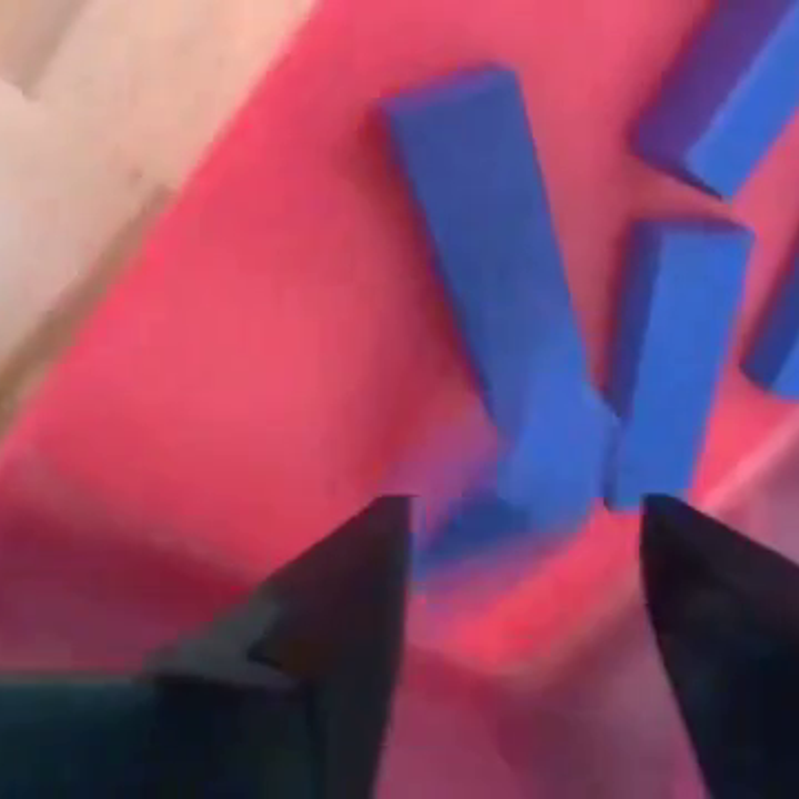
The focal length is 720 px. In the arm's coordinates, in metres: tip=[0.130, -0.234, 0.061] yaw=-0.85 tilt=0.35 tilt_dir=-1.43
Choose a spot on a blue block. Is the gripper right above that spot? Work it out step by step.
Blue block: pixel (482, 289)
Going straight down, the gripper lands at: (419, 335)
Offset right in the picture ≈ 0.010 m
Offset up in the picture ≈ 0.017 m
Picture right, in the arm's axes = (cos(yaw), sin(yaw)) = (cos(-0.85), sin(-0.85)) = (0.660, -0.751)
Picture up, in the arm's axes = (-sin(yaw), cos(yaw)) = (0.751, 0.660)
Move = offset right · picture right + offset up · picture up = 0.010 · (0.660, -0.751) + 0.017 · (0.751, 0.660) = (0.019, 0.004) m
Target = tip + move = (0.130, -0.234) + (0.019, 0.004) = (0.149, -0.230) m
Length of the move = √(0.019² + 0.004²) = 0.019 m
Lined up (within 0.02 m)? 0.019 < 0.02, so yes
